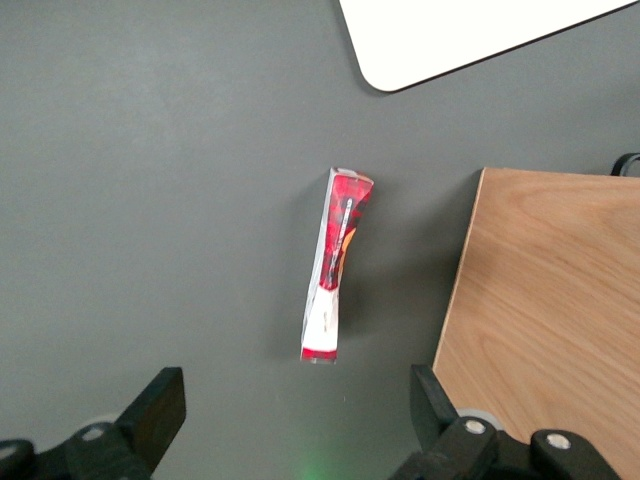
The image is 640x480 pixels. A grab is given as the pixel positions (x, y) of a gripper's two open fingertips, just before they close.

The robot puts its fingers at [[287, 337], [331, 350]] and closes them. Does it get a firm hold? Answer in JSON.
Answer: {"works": false, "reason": "off_balance"}

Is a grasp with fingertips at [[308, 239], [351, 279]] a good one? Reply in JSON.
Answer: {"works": true}

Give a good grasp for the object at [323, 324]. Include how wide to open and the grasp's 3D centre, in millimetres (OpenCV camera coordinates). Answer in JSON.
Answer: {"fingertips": [[309, 264], [349, 270]], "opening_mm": 46, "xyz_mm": [8, 25, 429]}

